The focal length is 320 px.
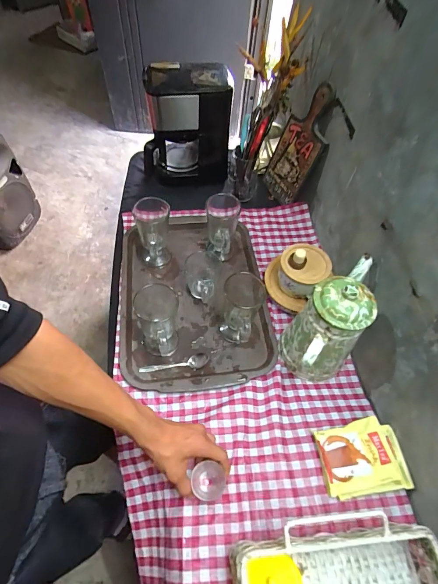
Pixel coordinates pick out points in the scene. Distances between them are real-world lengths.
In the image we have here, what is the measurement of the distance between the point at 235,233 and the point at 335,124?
316mm

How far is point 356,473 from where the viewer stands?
483 millimetres

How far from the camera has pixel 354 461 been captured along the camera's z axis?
1.610 ft

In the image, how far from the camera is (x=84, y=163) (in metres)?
1.807

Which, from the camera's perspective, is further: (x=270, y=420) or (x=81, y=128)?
(x=81, y=128)

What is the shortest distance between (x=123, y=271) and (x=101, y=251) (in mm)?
893

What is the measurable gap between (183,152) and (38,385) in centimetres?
71.7

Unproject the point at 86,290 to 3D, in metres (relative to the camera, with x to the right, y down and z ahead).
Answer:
(-0.599, -0.005, 1.458)

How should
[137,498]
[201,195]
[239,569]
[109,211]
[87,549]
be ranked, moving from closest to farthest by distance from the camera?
1. [239,569]
2. [137,498]
3. [87,549]
4. [201,195]
5. [109,211]

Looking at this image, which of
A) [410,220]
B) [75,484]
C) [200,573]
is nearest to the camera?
[200,573]

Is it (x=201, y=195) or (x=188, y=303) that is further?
(x=201, y=195)

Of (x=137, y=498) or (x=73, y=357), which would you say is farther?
(x=137, y=498)

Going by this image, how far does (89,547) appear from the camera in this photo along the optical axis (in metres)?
0.659

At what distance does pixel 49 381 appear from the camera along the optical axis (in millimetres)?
328

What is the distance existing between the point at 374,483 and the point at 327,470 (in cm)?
6.8

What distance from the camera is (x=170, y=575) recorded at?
0.440m

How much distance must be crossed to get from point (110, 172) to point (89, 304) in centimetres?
81.2

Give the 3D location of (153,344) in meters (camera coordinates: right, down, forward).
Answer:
(-0.130, 0.104, 0.633)

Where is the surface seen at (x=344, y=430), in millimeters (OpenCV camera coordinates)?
(203, 224, 517)

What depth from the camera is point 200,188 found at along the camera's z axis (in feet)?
2.823

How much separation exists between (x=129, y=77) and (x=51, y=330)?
1.708 metres

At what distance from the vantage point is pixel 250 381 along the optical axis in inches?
23.50

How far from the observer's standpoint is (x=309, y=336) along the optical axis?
0.526 metres
